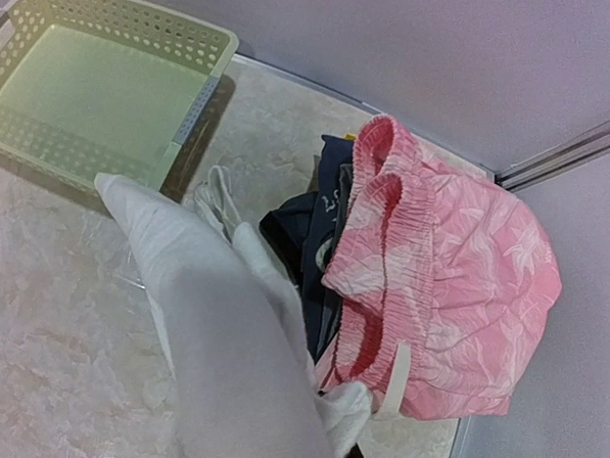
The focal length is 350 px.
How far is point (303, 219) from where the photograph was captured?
0.34 m

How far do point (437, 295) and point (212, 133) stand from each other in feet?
0.96

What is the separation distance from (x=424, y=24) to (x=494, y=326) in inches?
12.43

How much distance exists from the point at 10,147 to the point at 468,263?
1.327 ft

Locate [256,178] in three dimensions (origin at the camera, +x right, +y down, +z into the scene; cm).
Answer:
(-5.4, -5.6, 38.5)

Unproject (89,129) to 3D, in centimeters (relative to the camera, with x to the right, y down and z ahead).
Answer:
(-24.1, -11.2, 32.9)

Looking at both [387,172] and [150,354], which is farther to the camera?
[150,354]

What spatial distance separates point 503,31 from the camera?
290 millimetres

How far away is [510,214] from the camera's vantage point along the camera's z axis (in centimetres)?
30.8

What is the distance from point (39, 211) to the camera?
29.6 centimetres

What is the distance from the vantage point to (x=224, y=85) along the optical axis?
39.6 cm

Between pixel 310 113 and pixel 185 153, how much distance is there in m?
0.16

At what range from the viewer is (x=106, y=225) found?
320mm

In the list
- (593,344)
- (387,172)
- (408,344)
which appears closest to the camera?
(408,344)

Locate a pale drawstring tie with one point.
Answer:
(396, 377)

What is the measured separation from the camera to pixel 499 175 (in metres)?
0.55

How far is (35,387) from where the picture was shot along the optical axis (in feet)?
0.84

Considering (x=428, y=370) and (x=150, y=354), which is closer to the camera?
(x=428, y=370)
